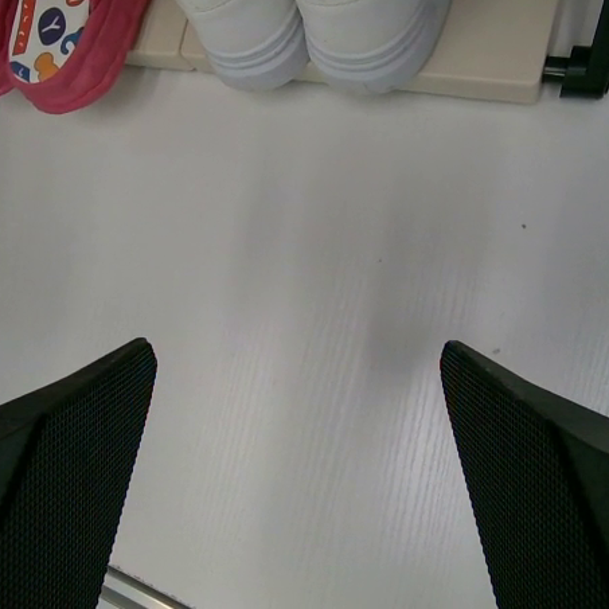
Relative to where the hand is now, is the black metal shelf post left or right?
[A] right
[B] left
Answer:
[A]
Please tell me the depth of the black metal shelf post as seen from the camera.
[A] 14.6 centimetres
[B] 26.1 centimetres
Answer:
[B]
